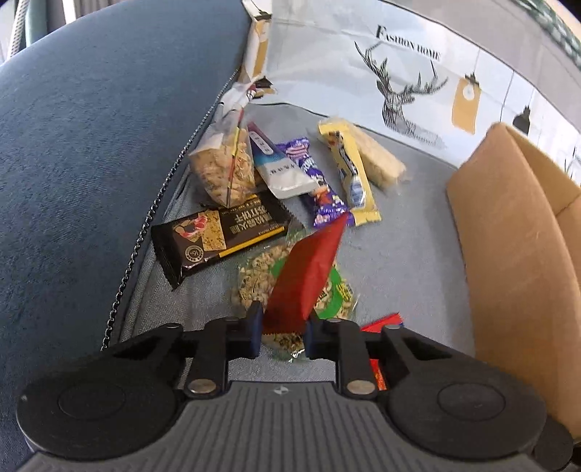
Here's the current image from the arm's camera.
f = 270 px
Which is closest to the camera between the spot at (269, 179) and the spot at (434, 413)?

the spot at (434, 413)

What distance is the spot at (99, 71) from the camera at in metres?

0.105 metres

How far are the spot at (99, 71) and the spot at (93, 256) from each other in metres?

0.107 metres

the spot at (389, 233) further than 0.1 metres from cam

yep

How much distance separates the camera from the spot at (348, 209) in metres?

0.242 metres

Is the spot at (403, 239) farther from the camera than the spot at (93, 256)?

yep

